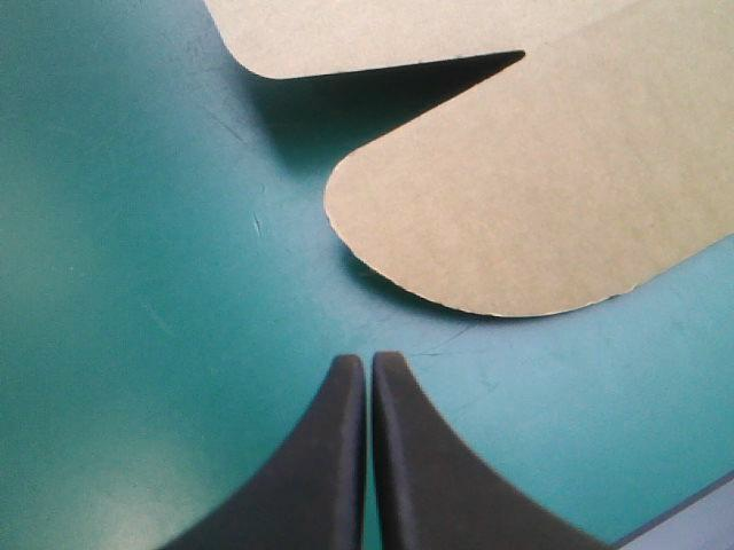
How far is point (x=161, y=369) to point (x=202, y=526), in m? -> Around 0.162 m, point to point.
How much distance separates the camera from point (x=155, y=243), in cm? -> That's 22.5 cm.
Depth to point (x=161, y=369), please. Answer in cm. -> 21.4 cm, roughly.
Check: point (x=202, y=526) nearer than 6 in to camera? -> Yes.
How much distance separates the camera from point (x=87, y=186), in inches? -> About 9.1 in from the camera.
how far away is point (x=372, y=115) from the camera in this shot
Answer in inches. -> Point (x=372, y=115) sits about 9.4 in away.
